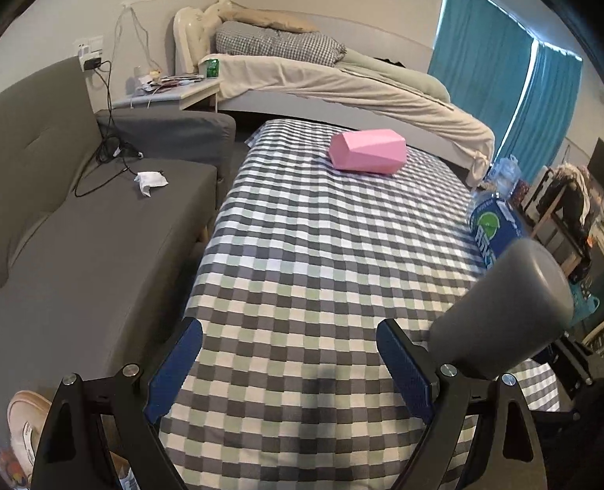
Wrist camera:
(1) The surface at x=484, y=325 or the surface at x=460, y=129: which one is nearer the camera?
Solution: The surface at x=484, y=325.
(2) Which is nearer to us in this shot, the surface at x=180, y=445 or the surface at x=286, y=164?
Solution: The surface at x=180, y=445.
(3) Depth of the surface at x=443, y=314 from the viewer?
Solution: 152 mm.
